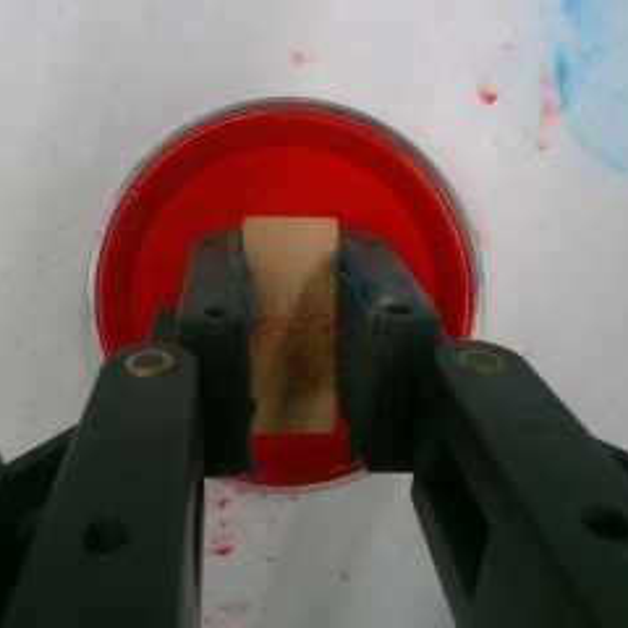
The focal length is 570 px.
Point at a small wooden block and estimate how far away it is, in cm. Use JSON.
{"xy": [289, 242], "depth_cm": 10.0}
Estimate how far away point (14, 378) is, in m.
0.135
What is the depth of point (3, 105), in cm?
12.9
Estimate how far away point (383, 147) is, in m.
0.108
